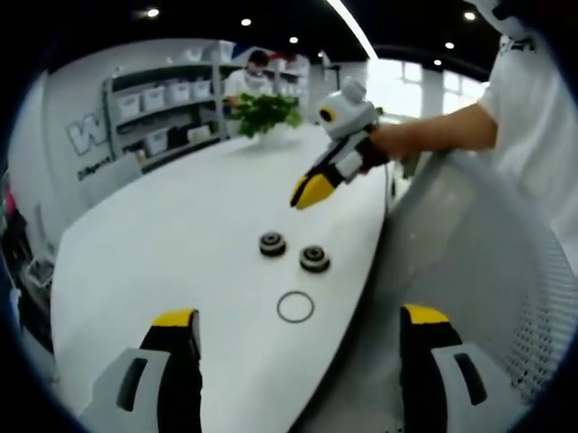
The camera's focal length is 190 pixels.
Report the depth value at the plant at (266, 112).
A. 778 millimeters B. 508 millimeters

A. 778 millimeters

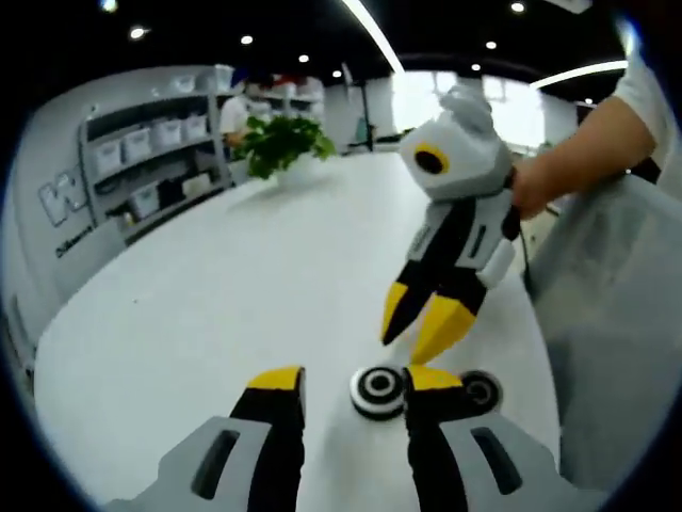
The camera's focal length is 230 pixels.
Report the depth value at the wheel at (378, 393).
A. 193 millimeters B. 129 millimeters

B. 129 millimeters

